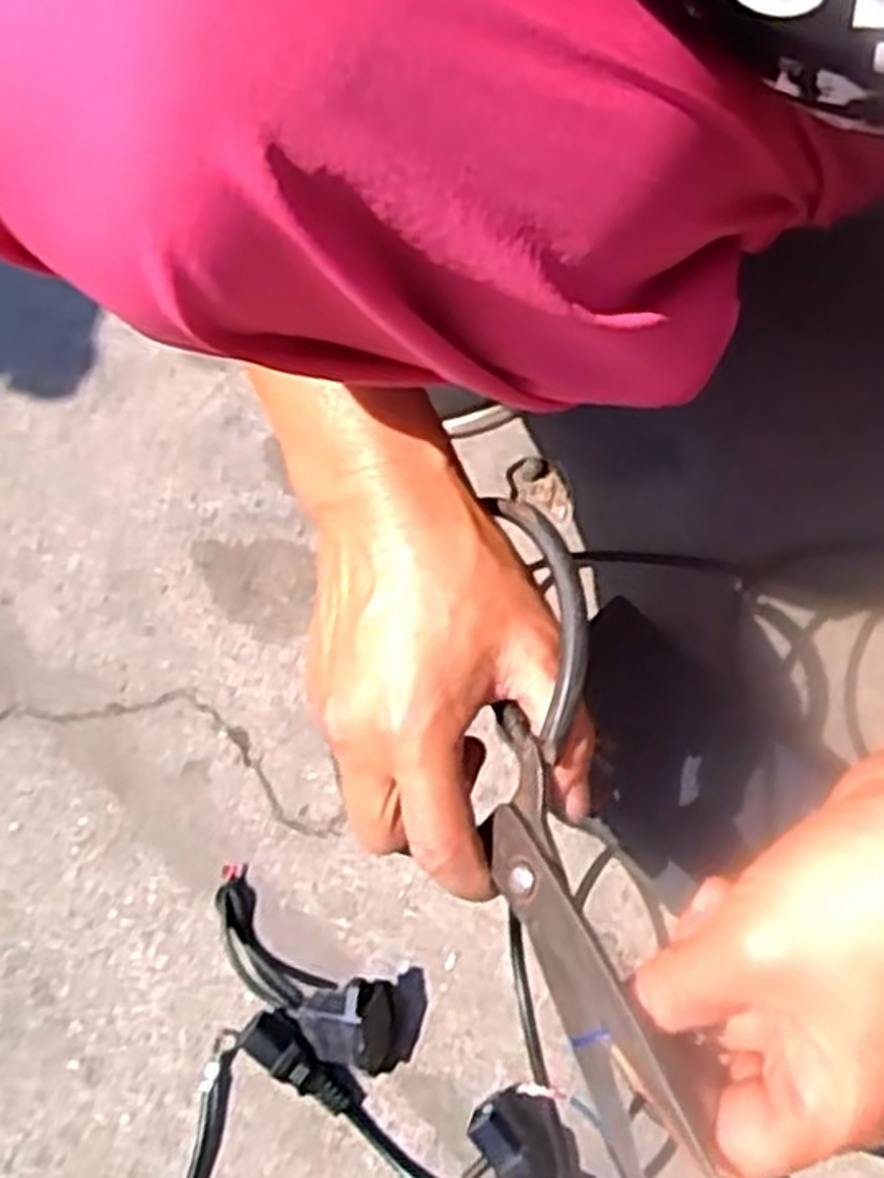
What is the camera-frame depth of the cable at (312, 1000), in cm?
47.1
